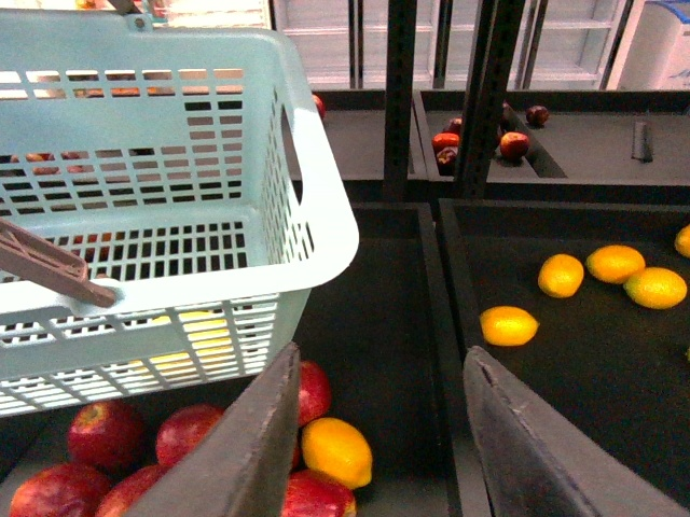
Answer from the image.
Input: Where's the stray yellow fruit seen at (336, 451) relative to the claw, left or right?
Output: left
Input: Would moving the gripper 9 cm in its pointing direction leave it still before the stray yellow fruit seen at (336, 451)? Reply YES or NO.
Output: YES
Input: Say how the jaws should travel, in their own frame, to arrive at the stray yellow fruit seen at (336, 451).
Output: 1.7 cm to the left, 31.4 cm down, 20.5 cm forward
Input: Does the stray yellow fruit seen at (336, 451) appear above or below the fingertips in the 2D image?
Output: below
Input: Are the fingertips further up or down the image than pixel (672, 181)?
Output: down
